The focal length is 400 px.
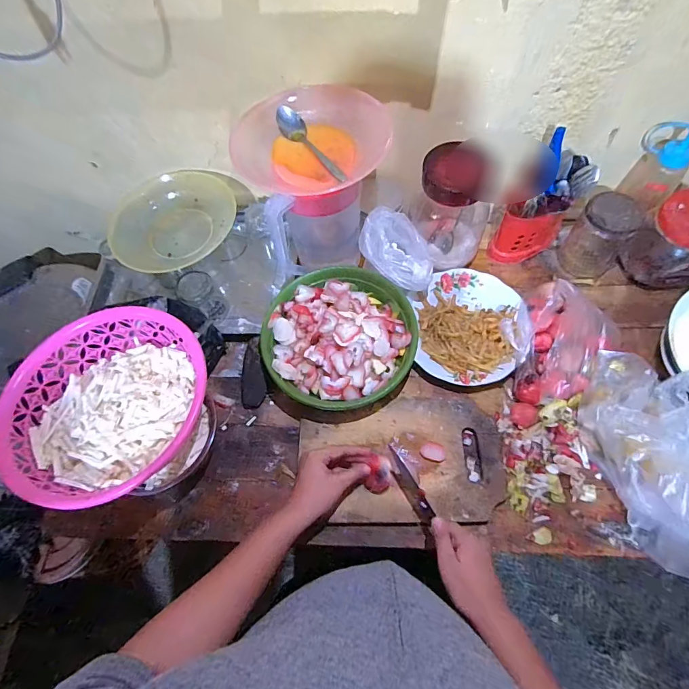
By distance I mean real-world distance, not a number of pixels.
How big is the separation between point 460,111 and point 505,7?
13.2 cm

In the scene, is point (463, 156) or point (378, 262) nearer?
point (463, 156)

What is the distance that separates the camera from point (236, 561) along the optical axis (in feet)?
1.451

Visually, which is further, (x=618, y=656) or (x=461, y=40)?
(x=618, y=656)

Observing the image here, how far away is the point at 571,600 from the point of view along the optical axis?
1174 mm

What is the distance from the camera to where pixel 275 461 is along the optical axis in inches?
24.49

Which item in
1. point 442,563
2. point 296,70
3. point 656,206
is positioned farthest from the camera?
point 656,206

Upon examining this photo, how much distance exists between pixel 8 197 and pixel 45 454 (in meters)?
0.866

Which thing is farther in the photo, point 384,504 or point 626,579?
point 626,579

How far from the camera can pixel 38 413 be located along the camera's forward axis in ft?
1.775

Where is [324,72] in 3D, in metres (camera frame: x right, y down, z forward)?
(-0.030, -0.403, 0.591)

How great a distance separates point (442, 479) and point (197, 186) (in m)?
0.650

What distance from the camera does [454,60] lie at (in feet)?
1.788

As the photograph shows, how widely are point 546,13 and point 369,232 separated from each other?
0.350 metres

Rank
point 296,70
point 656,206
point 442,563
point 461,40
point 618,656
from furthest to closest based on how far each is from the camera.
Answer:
point 618,656 > point 656,206 > point 296,70 > point 461,40 > point 442,563

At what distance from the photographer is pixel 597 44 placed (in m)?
0.524

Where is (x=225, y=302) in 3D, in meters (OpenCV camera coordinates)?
(-0.222, -0.079, 0.746)

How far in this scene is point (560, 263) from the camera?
0.750 metres

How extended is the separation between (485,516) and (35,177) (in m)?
1.273

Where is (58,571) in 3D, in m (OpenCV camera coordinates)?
(-0.749, 0.595, 1.047)

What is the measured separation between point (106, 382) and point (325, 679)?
46.8 cm

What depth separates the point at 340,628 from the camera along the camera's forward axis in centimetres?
28.4

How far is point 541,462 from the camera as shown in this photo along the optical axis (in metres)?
0.584
